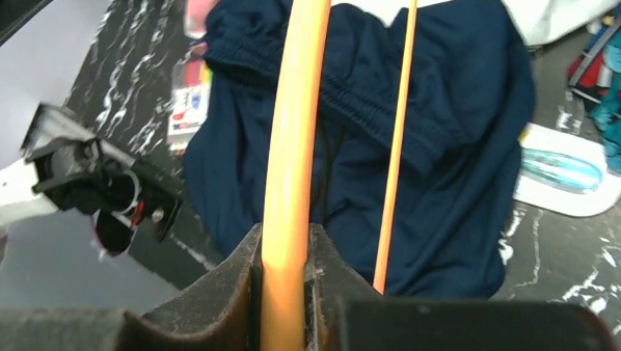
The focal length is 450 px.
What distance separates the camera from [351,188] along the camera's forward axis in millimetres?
474

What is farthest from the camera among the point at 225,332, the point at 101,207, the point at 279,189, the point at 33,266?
the point at 33,266

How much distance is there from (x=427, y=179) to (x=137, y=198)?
41.7cm

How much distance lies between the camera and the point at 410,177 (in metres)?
0.461

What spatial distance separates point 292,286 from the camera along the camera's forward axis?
102 millimetres

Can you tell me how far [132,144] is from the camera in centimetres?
70.6

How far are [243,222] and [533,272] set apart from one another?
313 millimetres

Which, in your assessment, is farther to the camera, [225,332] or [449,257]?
[449,257]

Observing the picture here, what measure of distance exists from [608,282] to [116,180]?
57.7cm

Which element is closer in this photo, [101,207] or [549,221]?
[549,221]

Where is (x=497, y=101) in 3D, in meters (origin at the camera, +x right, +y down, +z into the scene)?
(0.163, -0.065, 0.391)

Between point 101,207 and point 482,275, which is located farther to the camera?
point 101,207

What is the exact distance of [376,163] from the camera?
47.4 centimetres

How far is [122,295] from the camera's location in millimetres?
655

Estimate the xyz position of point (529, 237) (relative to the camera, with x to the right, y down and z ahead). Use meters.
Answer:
(0.204, 0.058, 0.418)

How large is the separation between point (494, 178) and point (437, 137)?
0.250 feet

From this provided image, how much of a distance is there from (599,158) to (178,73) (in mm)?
554

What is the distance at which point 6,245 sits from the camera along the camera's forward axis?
822 millimetres

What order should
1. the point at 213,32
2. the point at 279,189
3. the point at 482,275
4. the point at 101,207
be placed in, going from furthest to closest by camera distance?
the point at 101,207 > the point at 213,32 > the point at 482,275 > the point at 279,189

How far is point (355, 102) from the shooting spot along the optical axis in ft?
1.390

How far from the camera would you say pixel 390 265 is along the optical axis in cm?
44.9

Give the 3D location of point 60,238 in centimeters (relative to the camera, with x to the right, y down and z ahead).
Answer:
(-41.9, 10.5, 74.9)

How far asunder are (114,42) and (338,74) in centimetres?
51.7
